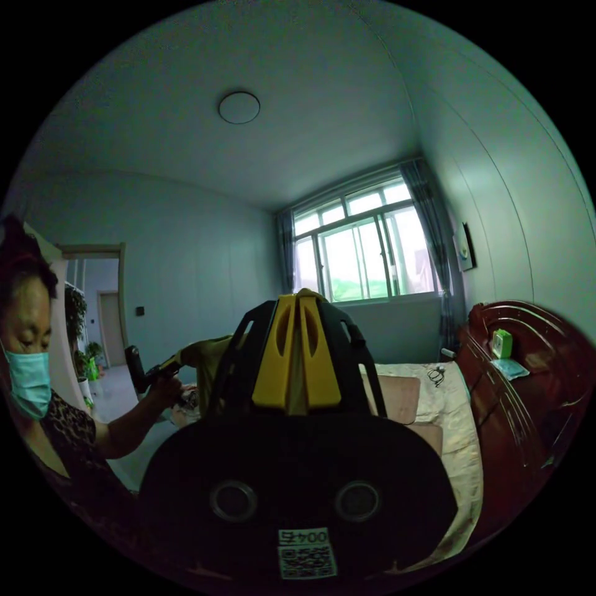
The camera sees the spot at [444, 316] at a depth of 203 centimetres.
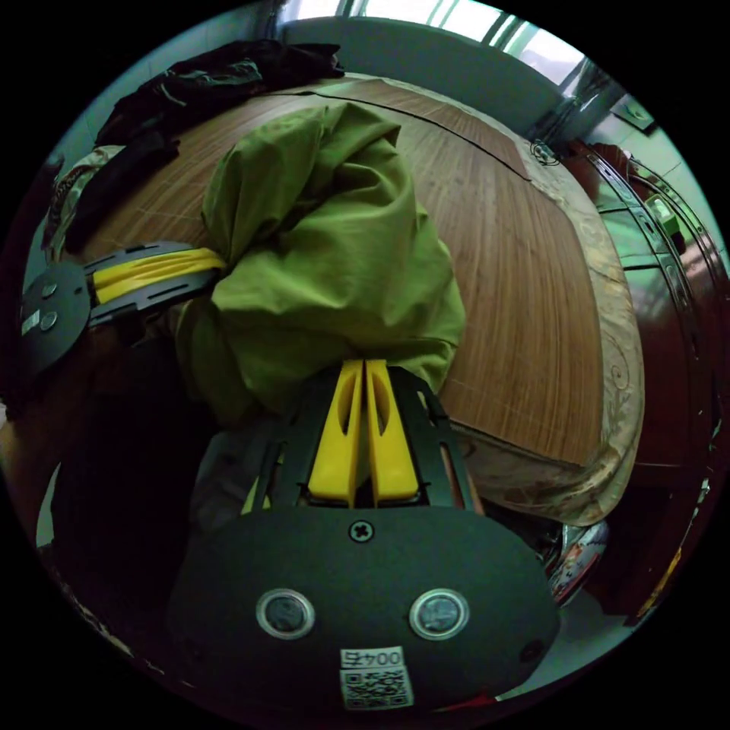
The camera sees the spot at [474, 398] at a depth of 19 centimetres.
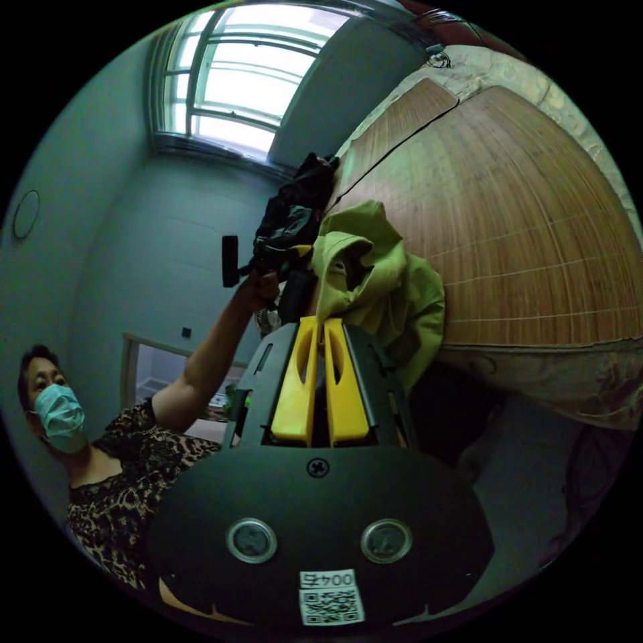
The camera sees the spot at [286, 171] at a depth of 206 centimetres.
